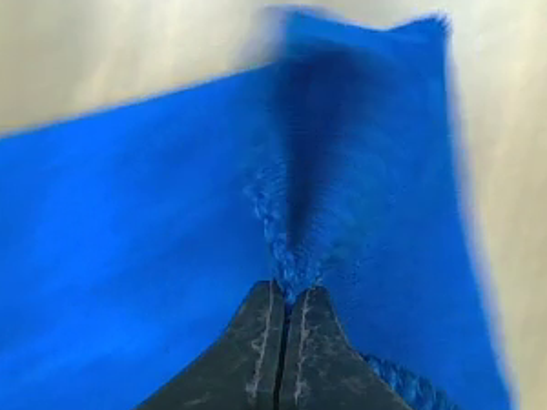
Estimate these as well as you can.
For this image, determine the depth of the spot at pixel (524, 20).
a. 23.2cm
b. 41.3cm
a
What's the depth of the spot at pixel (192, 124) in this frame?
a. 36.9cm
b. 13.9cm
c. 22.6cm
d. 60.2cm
c
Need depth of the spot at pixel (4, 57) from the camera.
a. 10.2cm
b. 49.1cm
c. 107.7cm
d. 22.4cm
d
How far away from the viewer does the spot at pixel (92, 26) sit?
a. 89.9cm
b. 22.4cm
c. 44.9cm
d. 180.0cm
b
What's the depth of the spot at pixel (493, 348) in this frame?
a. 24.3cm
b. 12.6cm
a
